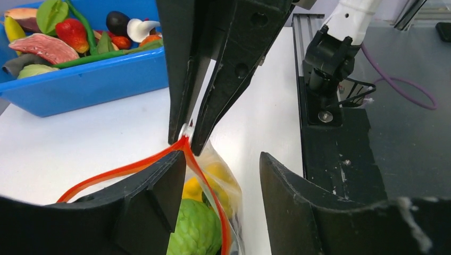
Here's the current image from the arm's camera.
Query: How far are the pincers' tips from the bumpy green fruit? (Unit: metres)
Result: 0.115
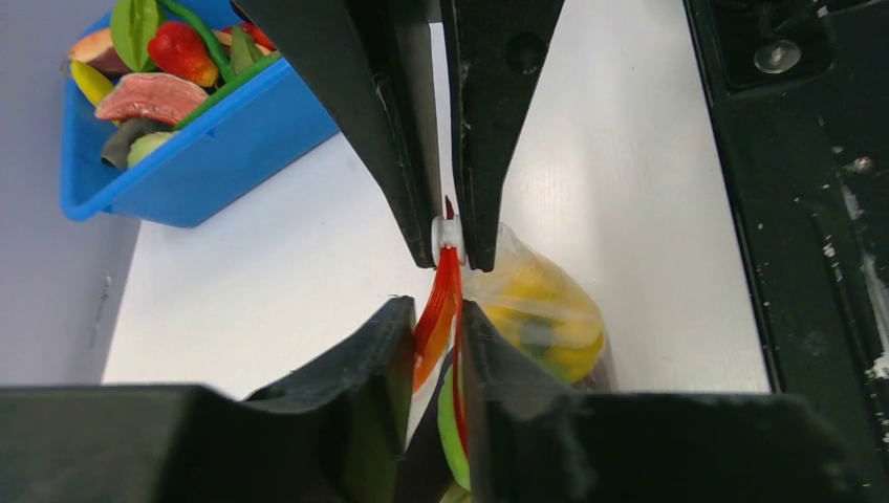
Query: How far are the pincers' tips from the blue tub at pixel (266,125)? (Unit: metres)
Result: 0.394
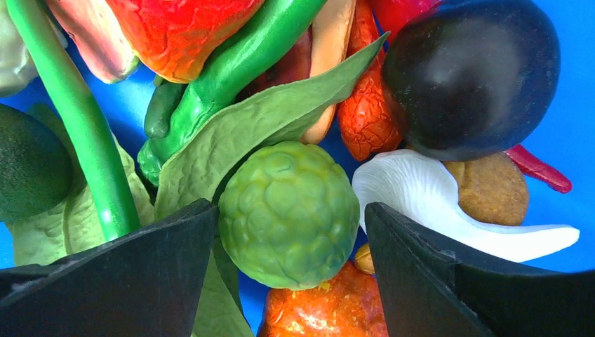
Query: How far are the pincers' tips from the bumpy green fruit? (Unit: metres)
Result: 0.024
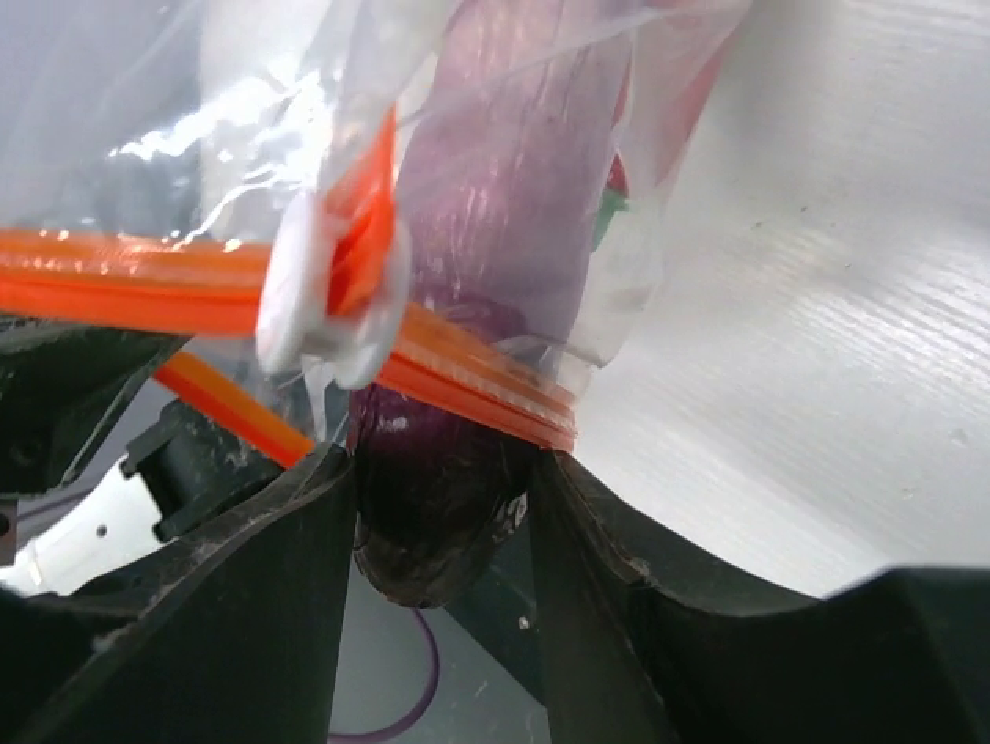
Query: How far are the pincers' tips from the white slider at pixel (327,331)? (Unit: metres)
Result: 0.064
